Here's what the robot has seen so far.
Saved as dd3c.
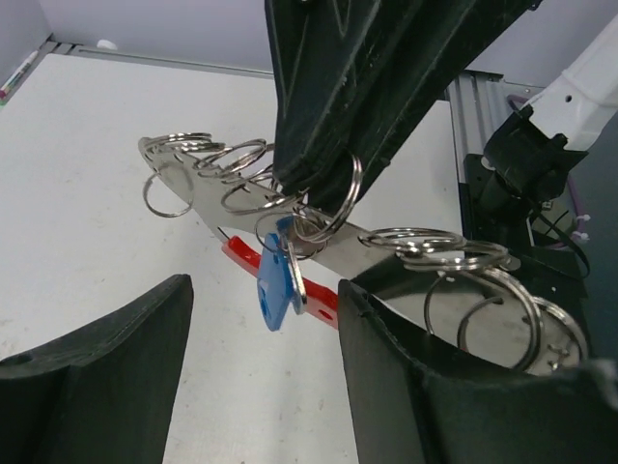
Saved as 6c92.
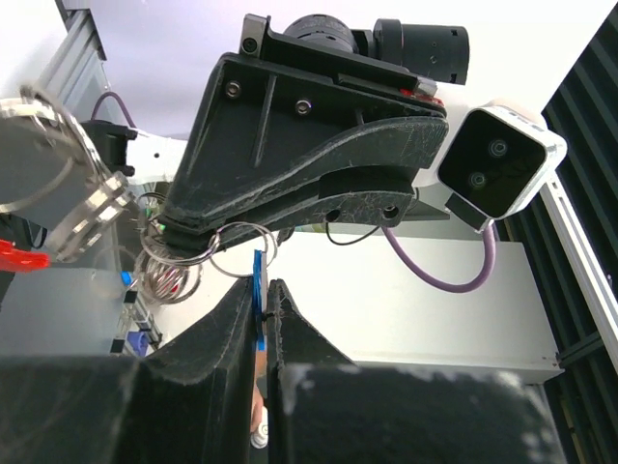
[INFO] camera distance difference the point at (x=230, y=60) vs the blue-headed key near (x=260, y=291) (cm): 3.5
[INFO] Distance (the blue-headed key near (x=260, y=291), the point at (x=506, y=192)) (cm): 13.5
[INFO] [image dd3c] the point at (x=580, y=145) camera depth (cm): 43.8
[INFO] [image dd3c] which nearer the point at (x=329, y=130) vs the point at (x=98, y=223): point at (x=329, y=130)
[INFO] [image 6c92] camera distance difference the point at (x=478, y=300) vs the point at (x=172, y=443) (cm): 305.1
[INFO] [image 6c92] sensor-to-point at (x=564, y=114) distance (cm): 280.8
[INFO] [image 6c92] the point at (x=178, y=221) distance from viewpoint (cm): 12.6
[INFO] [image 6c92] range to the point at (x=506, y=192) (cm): 20.1
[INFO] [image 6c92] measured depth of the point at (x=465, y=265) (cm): 323.4
